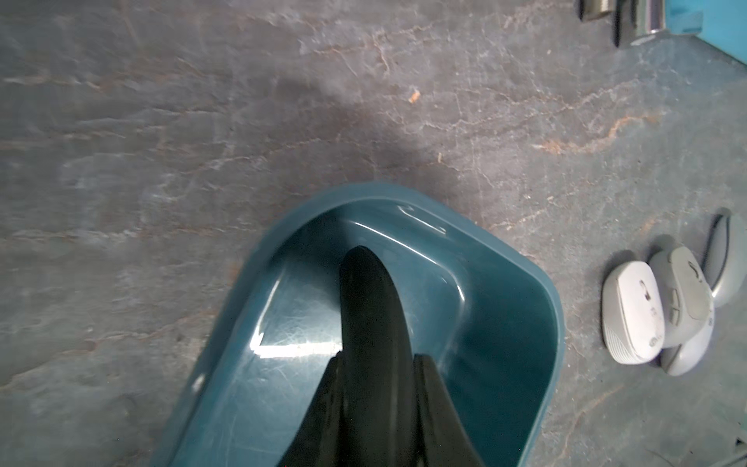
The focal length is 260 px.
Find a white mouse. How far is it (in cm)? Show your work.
Position in the image: (631, 300)
Edge pixels: (625, 263), (638, 363)
Span in the image = √((638 − 625)² + (363 − 263)²) = 101 px
Actual span ≈ 9.0 cm
Distance = focal length × actual span / span in the image = 260 × 9.0 / 101 = 23.2 cm
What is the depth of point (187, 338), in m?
0.133
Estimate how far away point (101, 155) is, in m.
0.115
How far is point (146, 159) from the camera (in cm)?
12.1
